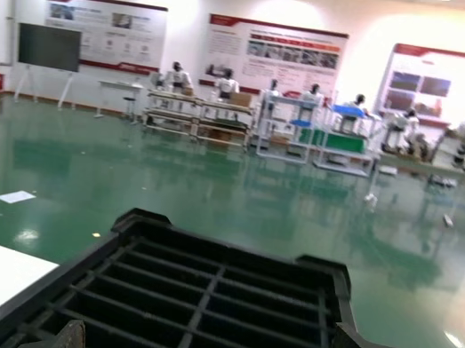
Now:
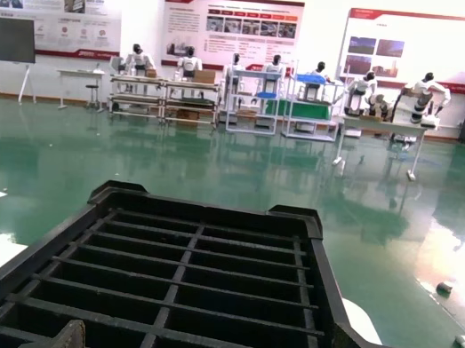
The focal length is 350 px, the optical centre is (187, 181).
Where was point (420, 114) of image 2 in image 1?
[462, 157]
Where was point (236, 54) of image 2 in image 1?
[274, 80]
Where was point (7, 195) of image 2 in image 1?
[36, 198]
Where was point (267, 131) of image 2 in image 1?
[298, 160]
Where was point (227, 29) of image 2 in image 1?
[267, 55]
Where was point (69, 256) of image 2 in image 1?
[86, 286]
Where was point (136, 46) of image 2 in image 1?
[176, 64]
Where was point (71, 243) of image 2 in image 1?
[89, 272]
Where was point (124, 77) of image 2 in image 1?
[161, 93]
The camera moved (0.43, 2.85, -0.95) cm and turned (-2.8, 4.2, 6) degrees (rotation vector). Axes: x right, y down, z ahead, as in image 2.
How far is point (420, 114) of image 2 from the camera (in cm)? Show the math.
Same point in image 1: (462, 157)
Lens distortion: small
Corrected for the turn = (462, 157) rotated by (2.8, -4.2, -6) degrees = (420, 115)
Shift in y = 115 − 114 = 1 px, too small to triangulate
Estimated depth ≈ 406.3 cm
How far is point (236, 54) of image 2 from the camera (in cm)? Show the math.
Same point in image 1: (274, 80)
Lens distortion: small
Corrected for the turn = (274, 80) rotated by (2.8, -4.2, -6) degrees = (237, 56)
Shift in y = 56 − 54 = 2 px, too small to triangulate
Estimated depth ≈ 611.2 cm
